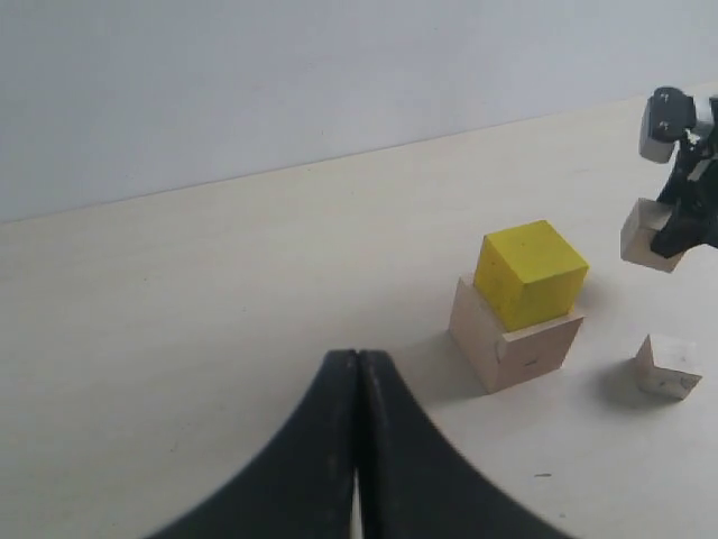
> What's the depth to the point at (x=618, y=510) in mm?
~435 mm
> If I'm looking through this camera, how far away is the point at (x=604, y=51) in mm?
~824 mm
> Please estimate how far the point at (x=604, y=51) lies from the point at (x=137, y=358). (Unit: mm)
~756 mm
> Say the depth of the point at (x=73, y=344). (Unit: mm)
~540 mm
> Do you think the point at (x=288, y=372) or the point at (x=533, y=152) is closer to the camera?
the point at (x=288, y=372)
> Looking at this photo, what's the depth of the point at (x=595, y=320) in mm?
~572 mm
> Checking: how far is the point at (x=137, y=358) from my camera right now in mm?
~529 mm
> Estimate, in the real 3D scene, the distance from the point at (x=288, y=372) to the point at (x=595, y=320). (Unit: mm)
~316 mm
